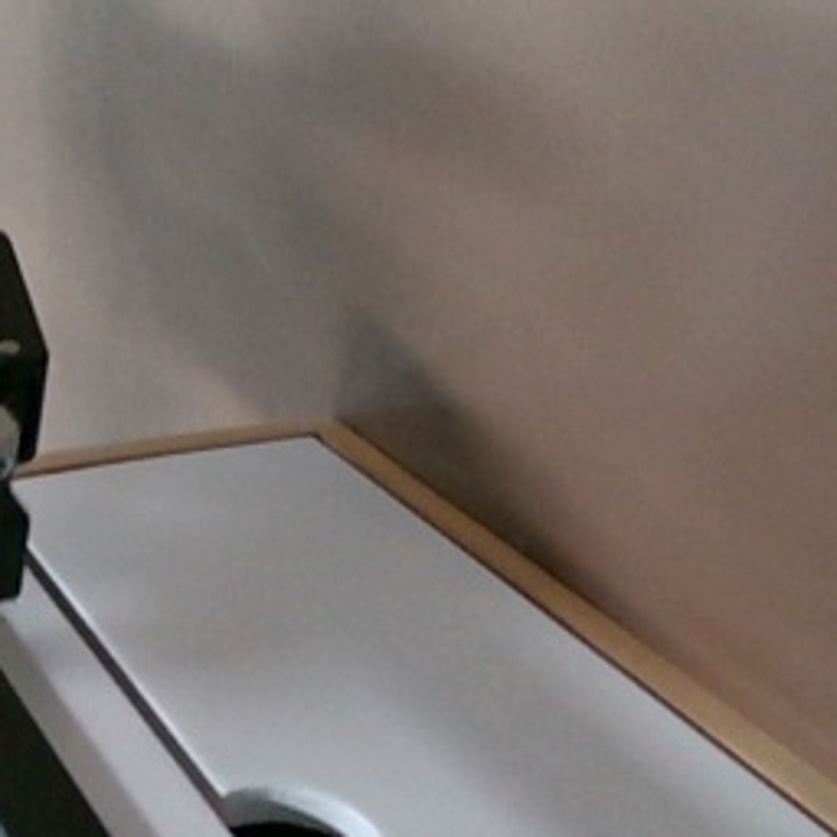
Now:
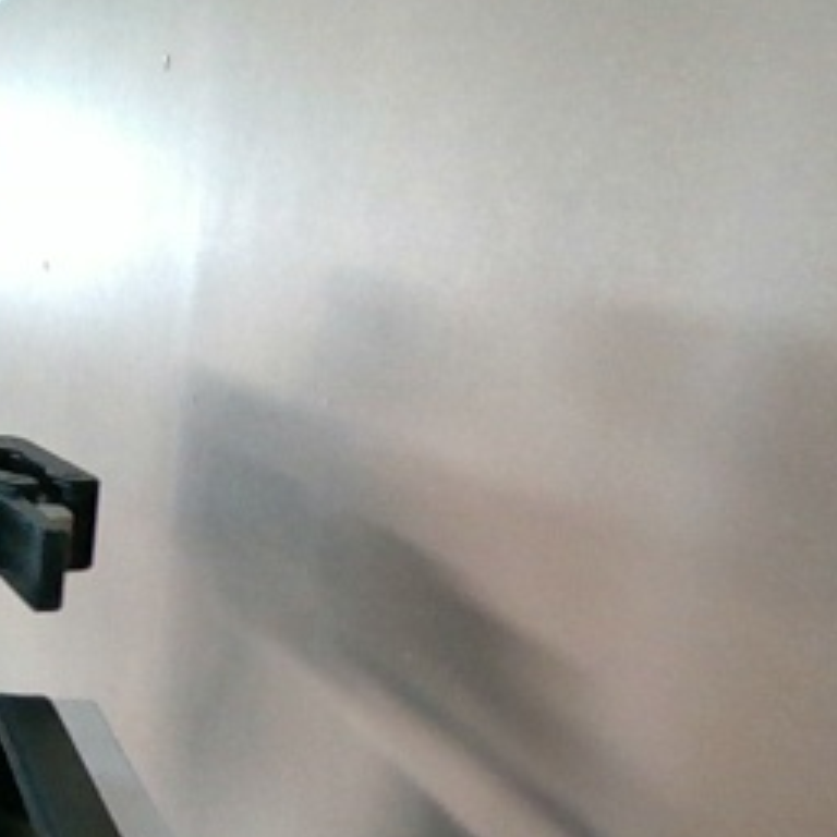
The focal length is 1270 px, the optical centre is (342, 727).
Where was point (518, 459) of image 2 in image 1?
out of view
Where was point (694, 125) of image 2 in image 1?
out of view
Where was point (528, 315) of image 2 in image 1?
out of view
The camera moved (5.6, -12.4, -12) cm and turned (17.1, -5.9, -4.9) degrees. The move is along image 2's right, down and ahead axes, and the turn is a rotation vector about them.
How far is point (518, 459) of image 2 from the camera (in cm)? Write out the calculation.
Same point in image 1: out of view, so can't triangulate
Depth ≈ 34.8 cm
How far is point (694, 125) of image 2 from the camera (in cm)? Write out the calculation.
Same point in image 1: out of view, so can't triangulate
Depth ≈ 27.7 cm
